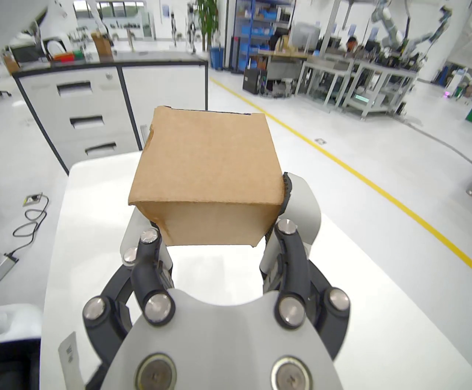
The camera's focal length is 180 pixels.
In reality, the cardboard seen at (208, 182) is 8.0 cm wide.
